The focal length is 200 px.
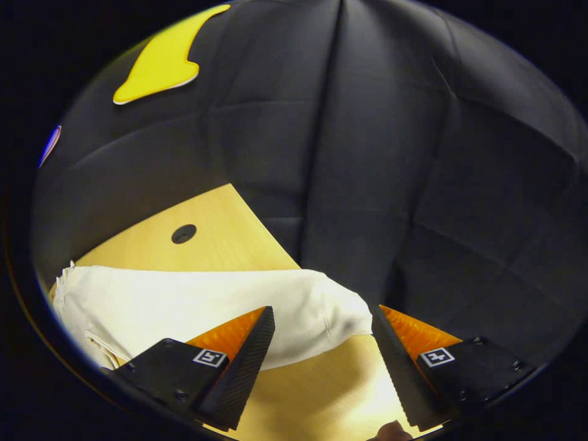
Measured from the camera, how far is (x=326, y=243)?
1.823 feet

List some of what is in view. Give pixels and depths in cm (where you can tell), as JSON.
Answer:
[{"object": "sleeve", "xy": [182, 306]}, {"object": "table", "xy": [219, 239], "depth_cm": 28.4}]

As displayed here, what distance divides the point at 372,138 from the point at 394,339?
40.2 cm

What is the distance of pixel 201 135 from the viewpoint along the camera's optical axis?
13.81 inches

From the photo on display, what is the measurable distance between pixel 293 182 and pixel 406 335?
0.467 metres

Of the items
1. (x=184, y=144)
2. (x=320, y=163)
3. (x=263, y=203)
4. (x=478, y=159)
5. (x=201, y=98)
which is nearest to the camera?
(x=478, y=159)

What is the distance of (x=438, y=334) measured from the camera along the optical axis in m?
0.070

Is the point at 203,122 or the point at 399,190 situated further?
the point at 399,190

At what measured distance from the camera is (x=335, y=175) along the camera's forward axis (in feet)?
1.421

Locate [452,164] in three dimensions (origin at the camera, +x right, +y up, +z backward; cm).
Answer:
(31.6, 13.5, -28.8)

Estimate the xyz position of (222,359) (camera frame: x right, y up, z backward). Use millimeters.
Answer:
(-35, -70, -63)

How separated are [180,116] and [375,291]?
0.772 m

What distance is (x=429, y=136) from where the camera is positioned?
294 millimetres

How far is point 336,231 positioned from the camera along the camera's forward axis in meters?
0.523

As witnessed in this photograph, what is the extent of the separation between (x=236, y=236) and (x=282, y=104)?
12.75 inches

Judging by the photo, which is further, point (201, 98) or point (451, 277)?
point (451, 277)

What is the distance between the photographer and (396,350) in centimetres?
6.8

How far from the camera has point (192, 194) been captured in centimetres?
43.8
